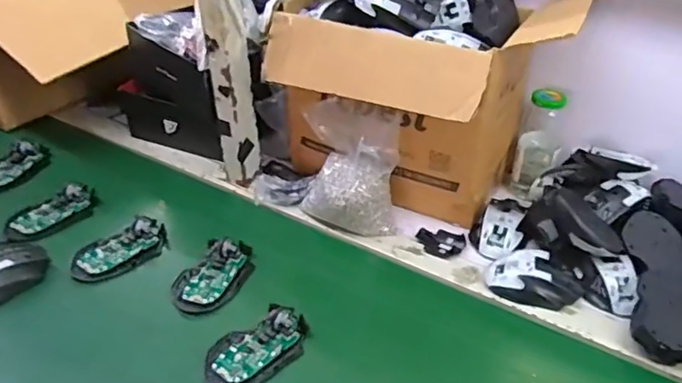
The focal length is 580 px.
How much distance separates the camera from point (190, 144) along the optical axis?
992 millimetres

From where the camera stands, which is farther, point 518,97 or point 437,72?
point 518,97

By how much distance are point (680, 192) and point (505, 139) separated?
0.807 feet

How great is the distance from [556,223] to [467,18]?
0.966ft

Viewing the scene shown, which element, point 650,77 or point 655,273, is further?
point 650,77

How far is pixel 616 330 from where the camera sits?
24.41 inches

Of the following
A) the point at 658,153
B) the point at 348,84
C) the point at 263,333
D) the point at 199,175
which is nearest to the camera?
the point at 263,333

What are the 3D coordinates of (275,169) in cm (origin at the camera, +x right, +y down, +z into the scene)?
(-9.9, -3.4, 92.0)

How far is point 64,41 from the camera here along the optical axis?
0.972 meters

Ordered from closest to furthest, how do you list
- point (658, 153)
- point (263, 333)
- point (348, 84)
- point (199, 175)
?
1. point (263, 333)
2. point (348, 84)
3. point (658, 153)
4. point (199, 175)

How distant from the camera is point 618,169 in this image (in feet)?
2.431

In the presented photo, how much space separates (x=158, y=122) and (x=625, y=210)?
0.719 m

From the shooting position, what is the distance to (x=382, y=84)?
700 millimetres

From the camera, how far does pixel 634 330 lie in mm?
599

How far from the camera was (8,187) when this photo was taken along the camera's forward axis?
87.3cm

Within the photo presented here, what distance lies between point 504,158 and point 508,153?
0.015 metres

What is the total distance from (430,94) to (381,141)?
9.6 cm

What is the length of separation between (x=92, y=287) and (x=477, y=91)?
0.505m

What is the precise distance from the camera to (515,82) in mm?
736

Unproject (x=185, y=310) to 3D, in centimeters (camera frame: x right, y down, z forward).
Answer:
(-17.2, 13.4, 67.7)

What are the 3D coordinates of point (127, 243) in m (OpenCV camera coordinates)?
(-0.264, 0.066, 0.764)

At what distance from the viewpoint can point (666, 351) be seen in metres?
0.570

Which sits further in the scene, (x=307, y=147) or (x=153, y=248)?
(x=307, y=147)
